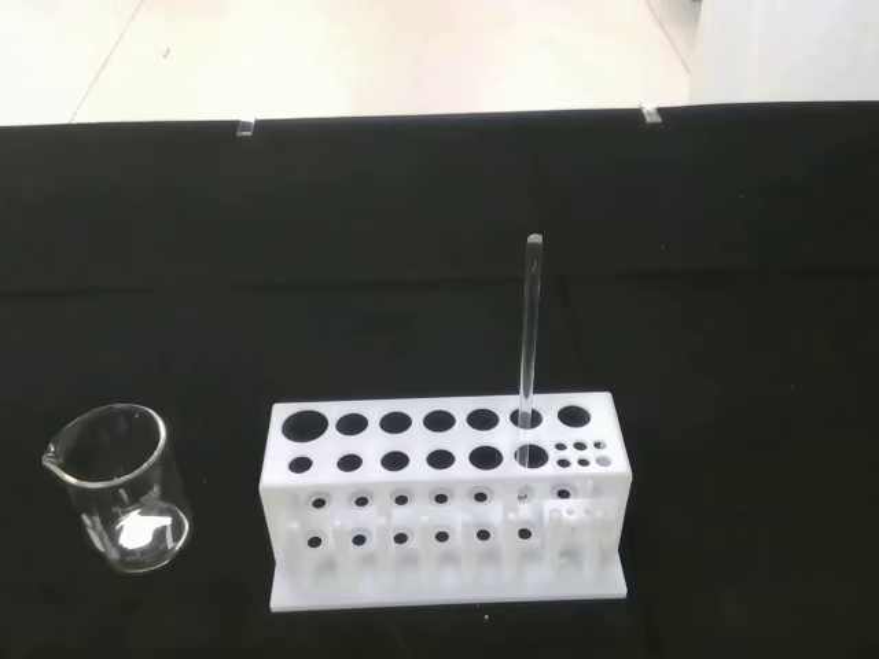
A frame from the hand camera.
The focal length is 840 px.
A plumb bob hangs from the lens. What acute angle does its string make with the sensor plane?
41 deg
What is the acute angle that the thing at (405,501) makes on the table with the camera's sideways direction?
2 deg
